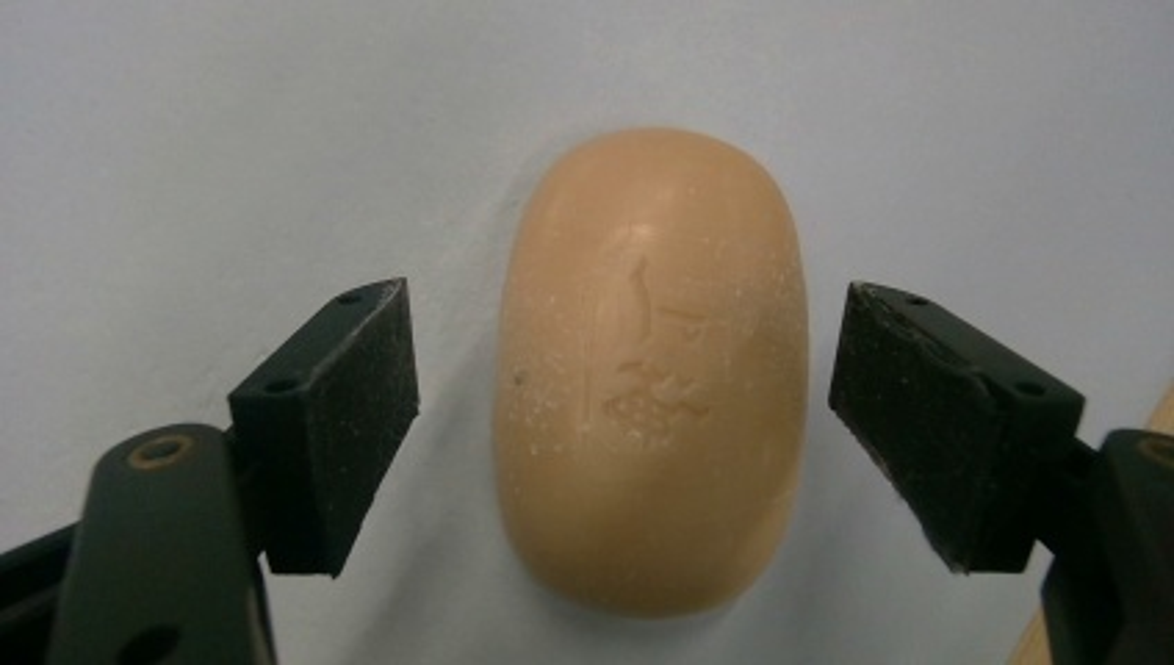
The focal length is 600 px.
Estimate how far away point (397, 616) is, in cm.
12.1
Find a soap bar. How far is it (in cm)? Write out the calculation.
Pixel: (649, 405)
Opposite edges: (636, 613), (668, 132)
Apparent size = √((668 − 636)² + (613 − 132)²) = 482 px
True size ≈ 9.0 cm
Distance = focal length × true size ÷ apparent size = 600 × 9.0 ÷ 482 = 11.2 cm
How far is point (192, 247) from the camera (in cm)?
13.3
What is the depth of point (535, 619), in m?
0.122
